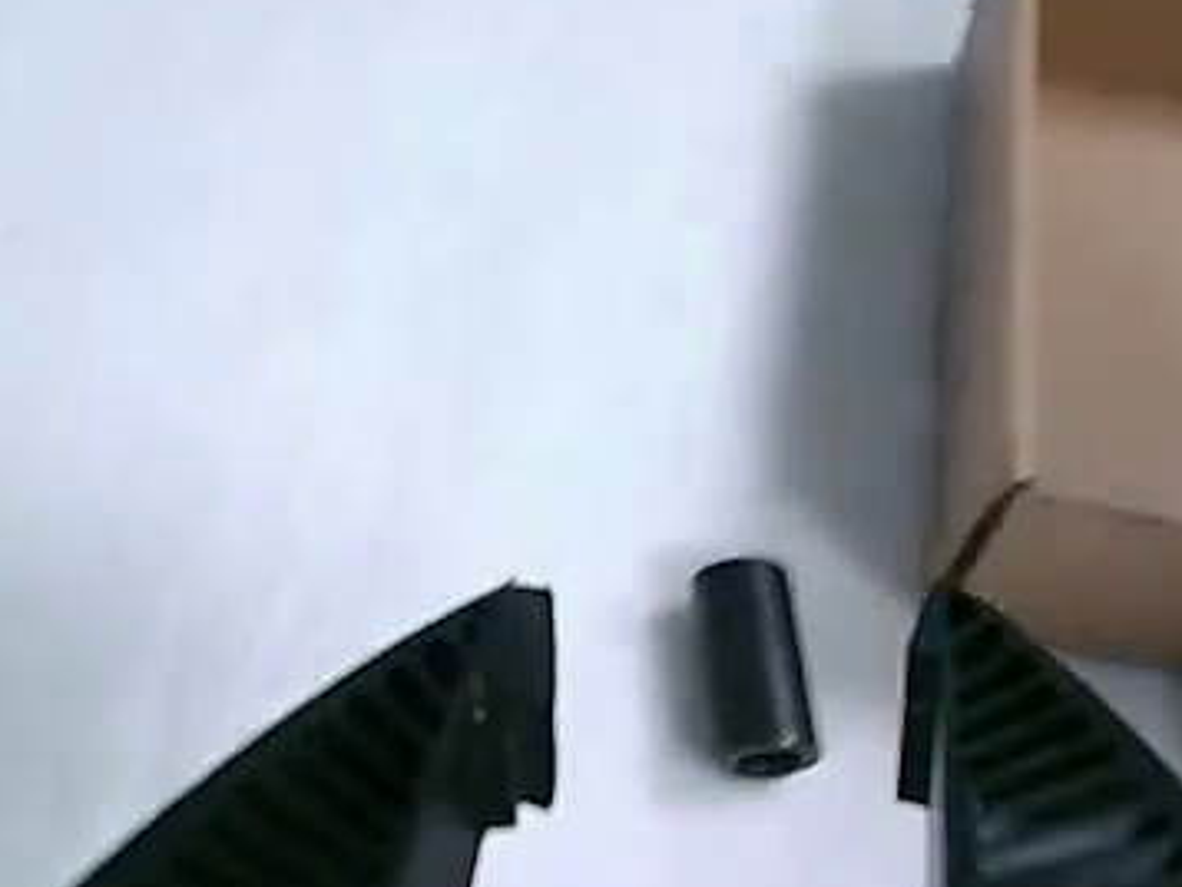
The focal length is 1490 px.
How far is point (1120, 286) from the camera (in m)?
0.327
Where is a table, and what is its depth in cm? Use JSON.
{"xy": [74, 84], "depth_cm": 33.3}
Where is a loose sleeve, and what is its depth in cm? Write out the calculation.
Pixel: (749, 666)
Endpoints: (708, 676), (802, 659)
Size in pixels = √((802 - 708)² + (676 - 659)²) = 96 px
Real size ≈ 1.6 cm
Distance from the camera = focal length · real size / size in pixels = 1490 · 1.6 / 96 = 24.8 cm
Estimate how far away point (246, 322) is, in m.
0.299
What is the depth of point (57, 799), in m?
0.240
